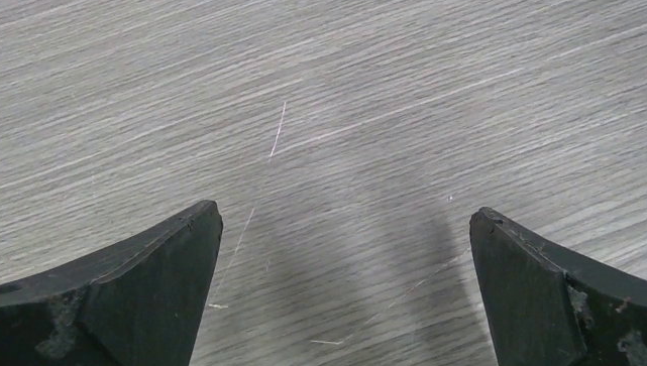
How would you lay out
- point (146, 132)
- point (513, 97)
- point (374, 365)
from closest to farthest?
point (374, 365)
point (513, 97)
point (146, 132)

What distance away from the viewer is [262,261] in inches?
7.41

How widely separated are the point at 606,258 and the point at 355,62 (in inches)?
5.52

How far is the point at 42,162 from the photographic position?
8.61 inches

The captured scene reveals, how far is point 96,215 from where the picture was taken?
0.206m

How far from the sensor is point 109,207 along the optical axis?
20.6 centimetres

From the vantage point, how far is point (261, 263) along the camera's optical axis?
188 mm

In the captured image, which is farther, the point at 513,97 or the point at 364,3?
the point at 364,3

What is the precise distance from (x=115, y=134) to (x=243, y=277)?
3.86 inches

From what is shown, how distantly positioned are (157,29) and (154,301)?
0.176 meters

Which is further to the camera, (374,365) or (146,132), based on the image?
(146,132)

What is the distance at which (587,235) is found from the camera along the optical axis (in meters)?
0.172

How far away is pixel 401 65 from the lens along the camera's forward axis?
20.9 centimetres

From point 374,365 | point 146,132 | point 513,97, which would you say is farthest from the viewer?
point 146,132

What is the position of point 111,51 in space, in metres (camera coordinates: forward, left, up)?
(0.235, 0.112, 0.070)

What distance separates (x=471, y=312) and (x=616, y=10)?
0.165 metres

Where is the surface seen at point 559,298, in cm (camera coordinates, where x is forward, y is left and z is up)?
(8.4, -4.7, -2.3)

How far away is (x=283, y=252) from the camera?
0.188 metres

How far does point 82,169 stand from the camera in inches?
8.44

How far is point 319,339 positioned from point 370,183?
0.224 feet

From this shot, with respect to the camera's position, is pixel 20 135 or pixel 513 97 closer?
pixel 513 97

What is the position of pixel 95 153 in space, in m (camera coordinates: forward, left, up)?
(0.216, 0.110, 0.014)

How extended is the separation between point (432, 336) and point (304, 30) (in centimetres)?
15.7
